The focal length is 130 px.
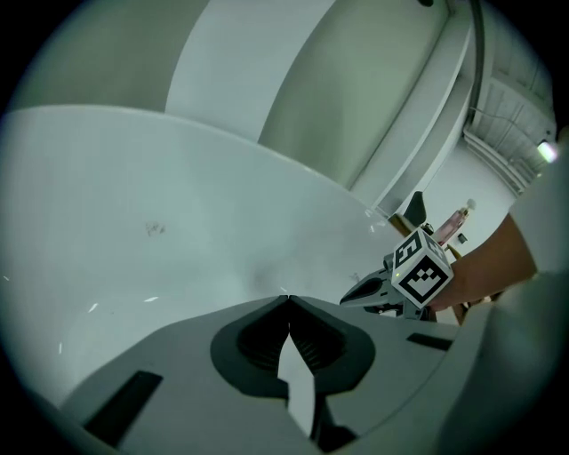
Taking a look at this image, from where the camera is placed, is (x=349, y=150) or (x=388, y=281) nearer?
(x=388, y=281)

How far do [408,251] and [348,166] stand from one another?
29.40 inches

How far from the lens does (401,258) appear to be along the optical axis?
0.153 meters

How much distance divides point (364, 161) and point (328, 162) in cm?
33.7

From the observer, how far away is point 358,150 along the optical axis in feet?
2.219

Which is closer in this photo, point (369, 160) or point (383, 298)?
point (383, 298)

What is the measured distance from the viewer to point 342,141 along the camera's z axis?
584 mm

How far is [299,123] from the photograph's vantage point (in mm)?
438

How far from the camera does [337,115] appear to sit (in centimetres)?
46.3

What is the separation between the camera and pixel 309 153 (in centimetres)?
55.9

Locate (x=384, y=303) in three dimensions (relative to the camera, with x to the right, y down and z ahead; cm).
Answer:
(14.4, 11.1, 15.5)

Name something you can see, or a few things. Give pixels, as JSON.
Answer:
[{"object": "bathtub wall", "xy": [133, 231]}]

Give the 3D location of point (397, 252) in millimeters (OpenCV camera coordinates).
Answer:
(173, 39, 171)

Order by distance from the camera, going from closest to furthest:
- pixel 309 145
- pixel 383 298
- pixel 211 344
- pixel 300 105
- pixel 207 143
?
pixel 211 344
pixel 383 298
pixel 207 143
pixel 300 105
pixel 309 145

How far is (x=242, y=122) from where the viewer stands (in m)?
0.234

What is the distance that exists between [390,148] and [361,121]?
1.157ft

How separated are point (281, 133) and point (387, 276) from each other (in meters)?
0.536

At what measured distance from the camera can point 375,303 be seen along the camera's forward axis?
0.166 metres
